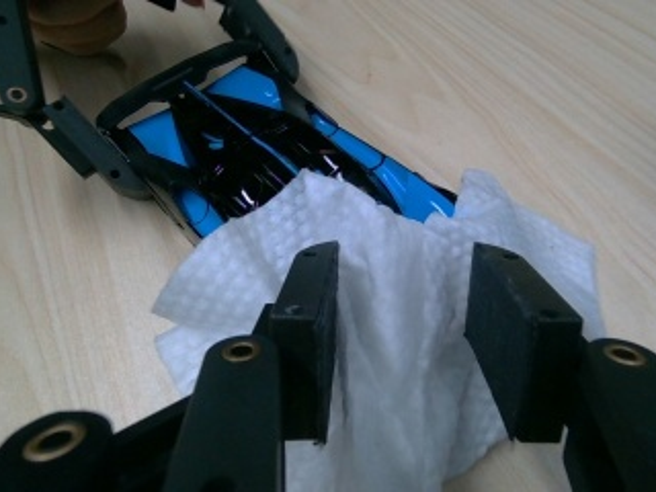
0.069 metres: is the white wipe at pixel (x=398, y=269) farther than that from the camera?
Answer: yes
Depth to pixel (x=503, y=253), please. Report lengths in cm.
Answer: About 8.6 centimetres.
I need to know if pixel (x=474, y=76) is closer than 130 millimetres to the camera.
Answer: no
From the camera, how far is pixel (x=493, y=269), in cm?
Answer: 8.0 centimetres from the camera.
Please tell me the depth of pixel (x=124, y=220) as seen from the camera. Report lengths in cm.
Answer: It's about 17.7 centimetres away.
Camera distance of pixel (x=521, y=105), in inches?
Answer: Roughly 7.4 inches from the viewpoint.
